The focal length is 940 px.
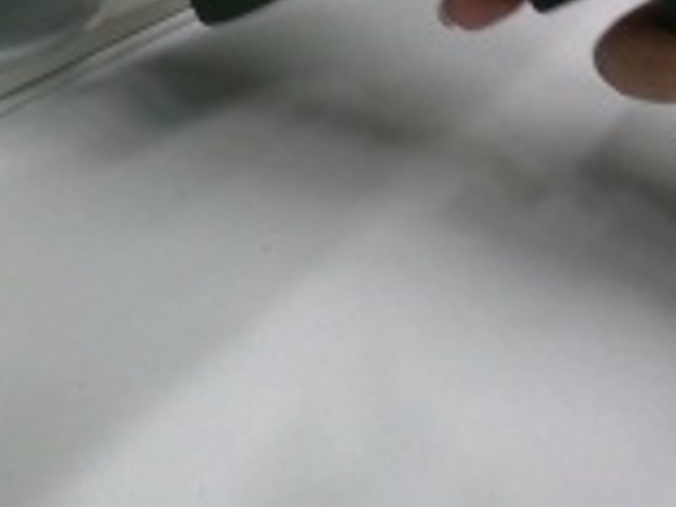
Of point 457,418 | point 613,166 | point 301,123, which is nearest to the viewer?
point 457,418

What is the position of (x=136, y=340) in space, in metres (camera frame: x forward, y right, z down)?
(0.202, -0.044, 0.019)

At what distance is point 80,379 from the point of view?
0.189 meters

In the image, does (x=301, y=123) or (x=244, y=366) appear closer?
(x=244, y=366)

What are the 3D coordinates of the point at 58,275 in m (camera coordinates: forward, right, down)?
(0.206, -0.063, 0.005)

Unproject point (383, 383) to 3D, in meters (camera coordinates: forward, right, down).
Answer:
(0.221, 0.009, 0.030)

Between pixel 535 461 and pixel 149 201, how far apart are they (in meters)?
0.109

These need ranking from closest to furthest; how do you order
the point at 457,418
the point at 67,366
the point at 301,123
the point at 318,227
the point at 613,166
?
the point at 67,366
the point at 457,418
the point at 318,227
the point at 301,123
the point at 613,166

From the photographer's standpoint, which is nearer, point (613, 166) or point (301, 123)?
point (301, 123)

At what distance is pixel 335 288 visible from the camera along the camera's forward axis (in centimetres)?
23.6

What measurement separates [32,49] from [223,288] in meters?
0.079

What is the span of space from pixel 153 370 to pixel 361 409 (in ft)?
0.155

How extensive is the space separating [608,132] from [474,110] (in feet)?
0.167

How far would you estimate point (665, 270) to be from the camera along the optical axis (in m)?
0.293

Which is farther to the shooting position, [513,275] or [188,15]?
[188,15]

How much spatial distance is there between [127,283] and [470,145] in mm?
132

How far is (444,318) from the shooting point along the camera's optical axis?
9.59 inches

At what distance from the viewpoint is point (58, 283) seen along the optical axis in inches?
8.02

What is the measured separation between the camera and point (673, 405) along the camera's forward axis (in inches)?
9.94

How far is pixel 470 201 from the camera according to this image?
0.282 m

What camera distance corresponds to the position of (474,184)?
290mm

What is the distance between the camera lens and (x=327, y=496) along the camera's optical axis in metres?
0.194

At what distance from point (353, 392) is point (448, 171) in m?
0.096
